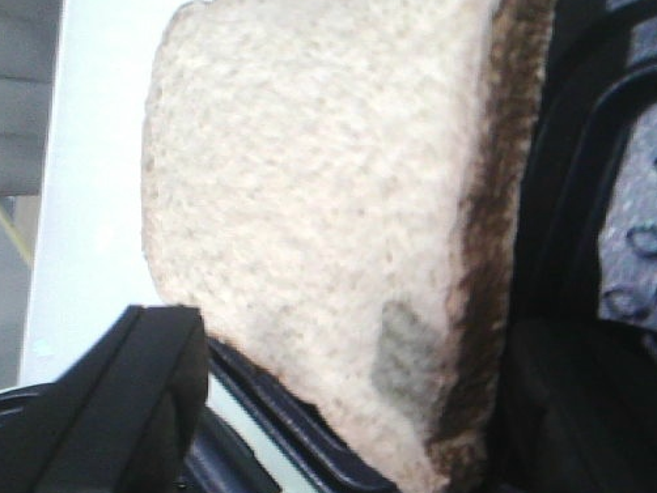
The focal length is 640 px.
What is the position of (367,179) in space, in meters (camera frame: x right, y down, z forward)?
(0.008, -0.014, 0.131)

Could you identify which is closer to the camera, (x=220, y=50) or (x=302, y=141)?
(x=302, y=141)

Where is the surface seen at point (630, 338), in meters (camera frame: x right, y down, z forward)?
(0.053, 0.016, 0.112)

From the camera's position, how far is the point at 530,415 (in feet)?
0.318

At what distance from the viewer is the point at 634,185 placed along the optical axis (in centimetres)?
10.9

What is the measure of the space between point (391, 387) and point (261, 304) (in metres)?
0.048

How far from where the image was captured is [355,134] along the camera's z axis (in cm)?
13.3

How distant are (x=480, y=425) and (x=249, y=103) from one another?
95mm

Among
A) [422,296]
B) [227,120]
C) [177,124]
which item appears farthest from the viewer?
[177,124]

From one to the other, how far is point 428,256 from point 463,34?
0.040 metres

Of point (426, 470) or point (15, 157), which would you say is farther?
point (15, 157)

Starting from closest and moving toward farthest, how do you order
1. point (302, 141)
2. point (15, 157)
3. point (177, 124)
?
point (302, 141), point (177, 124), point (15, 157)

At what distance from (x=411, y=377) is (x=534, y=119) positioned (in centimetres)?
5.4

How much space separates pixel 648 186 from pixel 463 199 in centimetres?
3.1

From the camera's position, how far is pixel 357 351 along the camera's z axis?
0.445ft

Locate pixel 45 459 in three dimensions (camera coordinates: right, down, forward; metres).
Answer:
(-0.032, 0.024, 0.076)

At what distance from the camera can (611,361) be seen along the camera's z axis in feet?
0.306

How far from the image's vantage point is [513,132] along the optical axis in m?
0.113

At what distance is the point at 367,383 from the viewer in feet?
0.438

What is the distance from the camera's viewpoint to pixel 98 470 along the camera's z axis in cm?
7.5

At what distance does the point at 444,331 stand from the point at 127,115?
1.093ft

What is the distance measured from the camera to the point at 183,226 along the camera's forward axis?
0.631 ft
